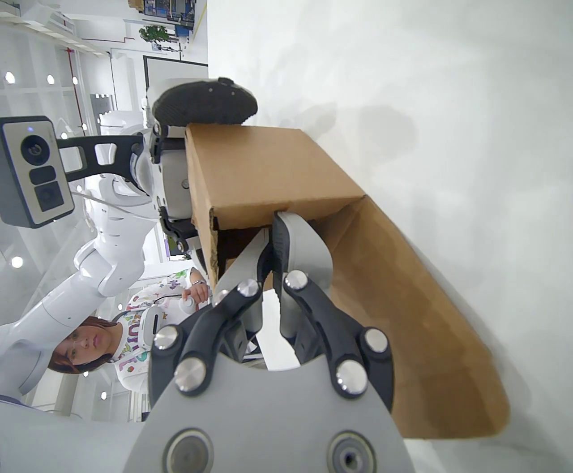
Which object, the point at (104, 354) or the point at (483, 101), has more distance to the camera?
The point at (104, 354).

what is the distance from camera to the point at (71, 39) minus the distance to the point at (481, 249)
313.5 cm.

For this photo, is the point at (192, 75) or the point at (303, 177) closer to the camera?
The point at (303, 177).

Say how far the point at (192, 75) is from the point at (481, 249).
147.6 cm.

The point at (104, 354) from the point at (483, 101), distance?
105.4 cm.

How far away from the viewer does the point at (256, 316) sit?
8.5 cm.

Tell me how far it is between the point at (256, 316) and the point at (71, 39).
582.4 cm.

